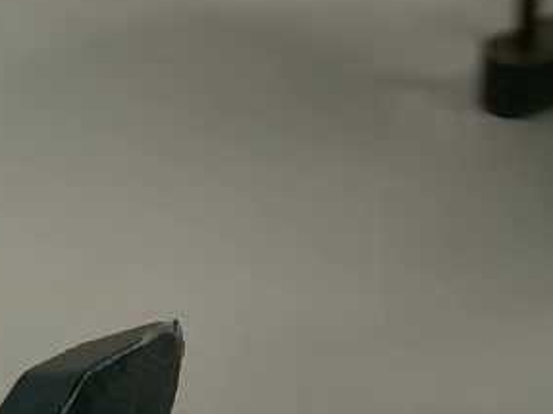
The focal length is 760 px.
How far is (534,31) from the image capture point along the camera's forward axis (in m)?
0.243

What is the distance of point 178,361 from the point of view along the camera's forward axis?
103mm

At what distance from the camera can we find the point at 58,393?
0.240ft

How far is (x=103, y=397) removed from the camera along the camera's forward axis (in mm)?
78
